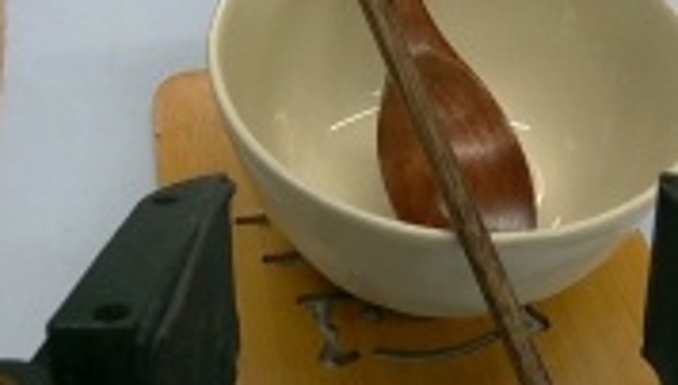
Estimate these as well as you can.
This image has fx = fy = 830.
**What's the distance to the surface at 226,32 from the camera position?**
Roughly 204 mm from the viewpoint.

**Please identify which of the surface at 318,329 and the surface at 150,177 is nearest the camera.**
I'd say the surface at 318,329.

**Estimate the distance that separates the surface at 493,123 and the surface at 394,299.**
I get 59 mm.

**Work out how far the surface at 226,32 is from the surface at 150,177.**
About 74 mm apart.

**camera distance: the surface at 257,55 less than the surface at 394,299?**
nope

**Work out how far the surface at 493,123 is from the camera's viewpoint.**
Somewhere near 221 mm.

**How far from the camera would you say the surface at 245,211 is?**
It's roughly 248 mm from the lens.

